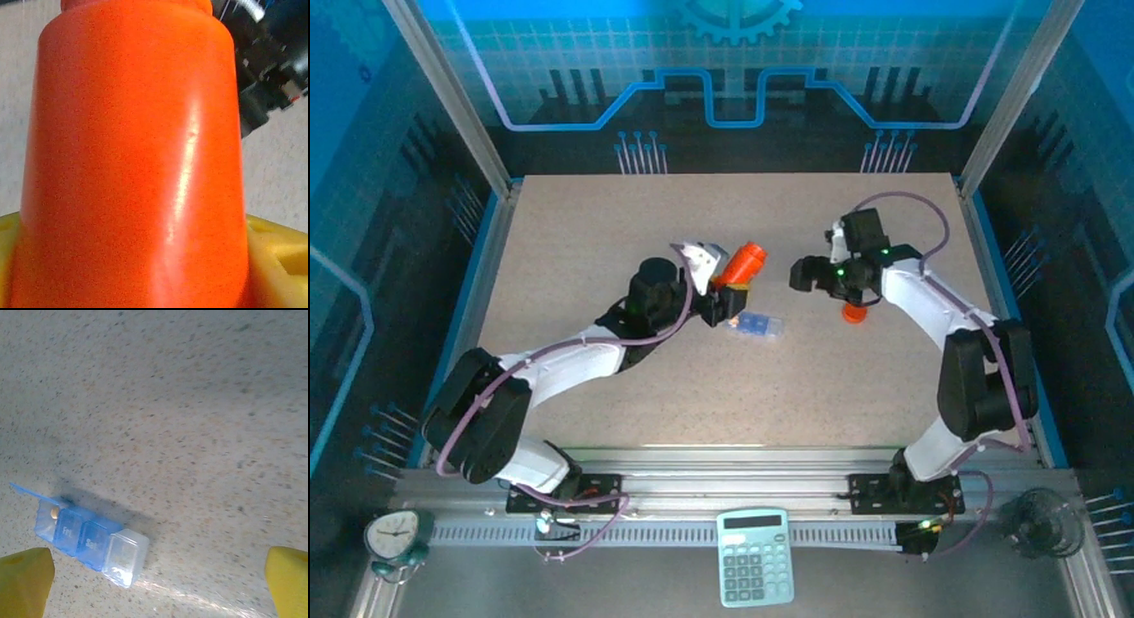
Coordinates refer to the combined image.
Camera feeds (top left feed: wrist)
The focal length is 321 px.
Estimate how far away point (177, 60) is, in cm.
6.2
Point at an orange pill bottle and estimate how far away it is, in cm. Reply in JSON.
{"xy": [132, 121], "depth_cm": 5.8}
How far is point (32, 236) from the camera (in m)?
0.061
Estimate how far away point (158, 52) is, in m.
0.061
